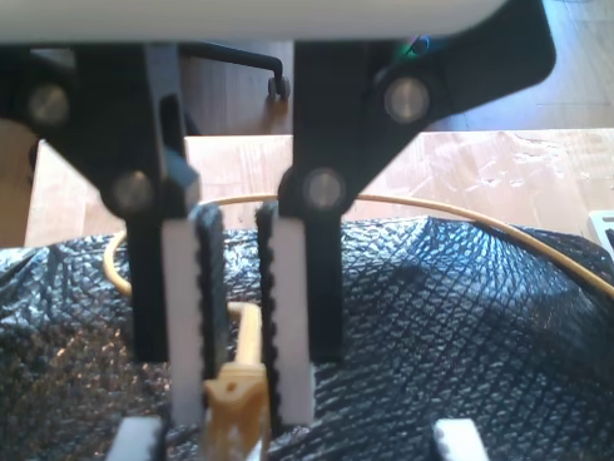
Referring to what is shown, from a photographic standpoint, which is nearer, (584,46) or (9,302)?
(9,302)

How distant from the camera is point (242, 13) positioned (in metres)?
0.087

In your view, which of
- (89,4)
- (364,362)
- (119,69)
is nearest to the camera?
(89,4)

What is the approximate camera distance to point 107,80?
11.0 cm

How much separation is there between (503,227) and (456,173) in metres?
0.154

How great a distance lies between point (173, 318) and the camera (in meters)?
0.135

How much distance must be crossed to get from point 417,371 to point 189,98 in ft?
4.777

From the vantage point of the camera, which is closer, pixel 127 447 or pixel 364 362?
pixel 127 447

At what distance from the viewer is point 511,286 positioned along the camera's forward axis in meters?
0.504

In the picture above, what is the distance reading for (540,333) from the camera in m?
0.482

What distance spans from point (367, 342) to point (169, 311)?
0.343m

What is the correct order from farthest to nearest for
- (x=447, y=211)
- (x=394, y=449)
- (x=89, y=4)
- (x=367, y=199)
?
(x=367, y=199)
(x=447, y=211)
(x=394, y=449)
(x=89, y=4)

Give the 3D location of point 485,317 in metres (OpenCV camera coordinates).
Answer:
(0.114, 0.056, 0.486)

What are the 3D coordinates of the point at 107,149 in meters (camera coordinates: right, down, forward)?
(-0.031, -0.013, 0.120)

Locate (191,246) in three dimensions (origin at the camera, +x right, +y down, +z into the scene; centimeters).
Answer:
(-2.0, 0.3, 13.0)

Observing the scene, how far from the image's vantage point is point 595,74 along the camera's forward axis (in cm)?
206.4

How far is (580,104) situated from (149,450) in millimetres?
2028

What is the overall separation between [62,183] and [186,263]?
1.766ft

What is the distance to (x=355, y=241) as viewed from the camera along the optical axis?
1.703ft

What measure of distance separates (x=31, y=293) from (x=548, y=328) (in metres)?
0.324

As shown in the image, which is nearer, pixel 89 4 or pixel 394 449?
pixel 89 4

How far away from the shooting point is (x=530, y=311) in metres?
0.492

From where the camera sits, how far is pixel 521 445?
436 mm
